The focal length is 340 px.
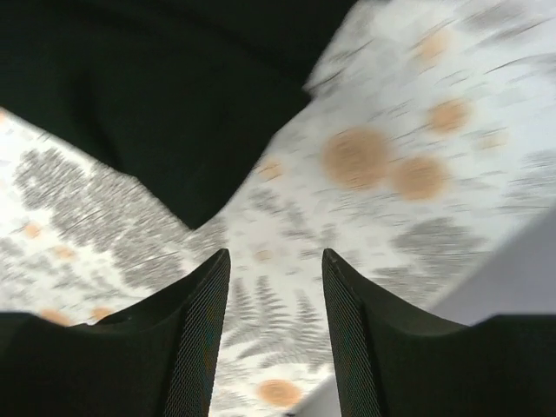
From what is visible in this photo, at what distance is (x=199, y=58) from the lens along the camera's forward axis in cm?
18.7

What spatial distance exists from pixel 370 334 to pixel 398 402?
1.3 cm

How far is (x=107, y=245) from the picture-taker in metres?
0.26

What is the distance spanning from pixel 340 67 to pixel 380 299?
0.445ft

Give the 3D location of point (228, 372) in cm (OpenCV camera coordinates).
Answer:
(-4.6, 14.7, 31.3)

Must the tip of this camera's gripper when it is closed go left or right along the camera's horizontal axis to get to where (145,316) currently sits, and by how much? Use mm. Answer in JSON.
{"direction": "left", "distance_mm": 29}

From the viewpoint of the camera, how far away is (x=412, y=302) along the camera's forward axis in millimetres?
250

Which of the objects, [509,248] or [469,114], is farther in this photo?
[509,248]

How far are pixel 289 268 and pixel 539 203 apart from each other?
163 millimetres

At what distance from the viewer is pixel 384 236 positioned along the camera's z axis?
0.23 metres

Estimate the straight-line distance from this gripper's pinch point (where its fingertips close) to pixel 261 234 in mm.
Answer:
89

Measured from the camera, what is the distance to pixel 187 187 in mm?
225

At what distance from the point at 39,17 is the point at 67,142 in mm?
71

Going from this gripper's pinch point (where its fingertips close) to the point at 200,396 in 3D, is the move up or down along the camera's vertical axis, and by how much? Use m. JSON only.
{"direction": "down", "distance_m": 0.032}

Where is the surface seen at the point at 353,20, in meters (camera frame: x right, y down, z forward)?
(0.038, -0.097, 0.171)

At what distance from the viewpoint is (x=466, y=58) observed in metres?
0.17

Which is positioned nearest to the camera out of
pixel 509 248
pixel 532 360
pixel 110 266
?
pixel 532 360

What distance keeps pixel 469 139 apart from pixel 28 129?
0.894 feet

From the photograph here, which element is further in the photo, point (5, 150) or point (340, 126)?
point (5, 150)

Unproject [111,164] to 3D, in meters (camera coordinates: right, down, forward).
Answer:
(-0.110, -0.032, 0.225)

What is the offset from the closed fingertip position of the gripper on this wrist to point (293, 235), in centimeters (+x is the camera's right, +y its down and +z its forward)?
(1.2, -0.3, 8.6)

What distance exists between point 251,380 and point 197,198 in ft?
0.62

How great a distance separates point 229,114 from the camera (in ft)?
0.66

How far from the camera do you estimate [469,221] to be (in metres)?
0.21

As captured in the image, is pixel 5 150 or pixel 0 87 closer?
pixel 0 87

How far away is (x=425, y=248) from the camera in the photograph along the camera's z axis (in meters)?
0.23

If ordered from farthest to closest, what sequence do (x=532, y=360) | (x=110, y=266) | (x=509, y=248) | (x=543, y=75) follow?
(x=110, y=266) → (x=509, y=248) → (x=543, y=75) → (x=532, y=360)
